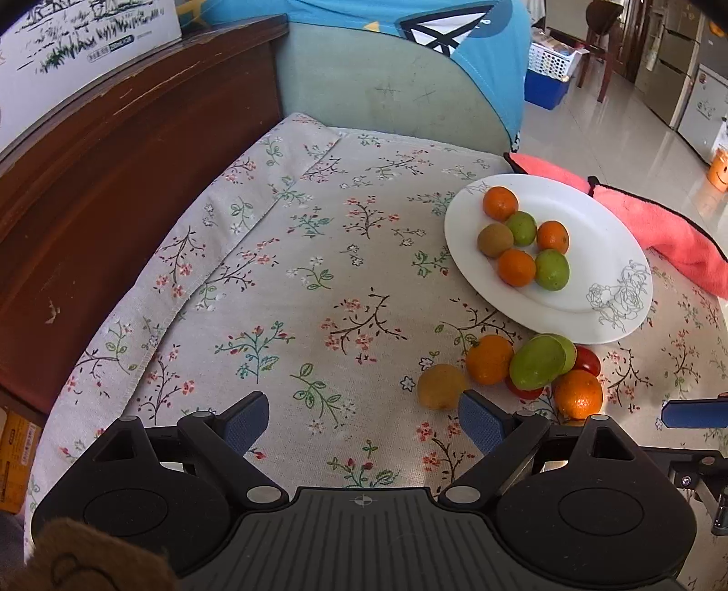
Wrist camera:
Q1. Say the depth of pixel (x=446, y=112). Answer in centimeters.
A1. It's roughly 36.3 cm from the lens.

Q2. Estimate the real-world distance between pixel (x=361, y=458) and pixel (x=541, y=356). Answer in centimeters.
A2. 11.7 cm

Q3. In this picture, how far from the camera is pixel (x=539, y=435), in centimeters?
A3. 8.4 cm or so.

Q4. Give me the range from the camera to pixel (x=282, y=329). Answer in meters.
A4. Its depth is about 0.234 m.

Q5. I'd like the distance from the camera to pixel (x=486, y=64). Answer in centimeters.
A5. Approximately 29.5 cm.

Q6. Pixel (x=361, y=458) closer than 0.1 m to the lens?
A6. no

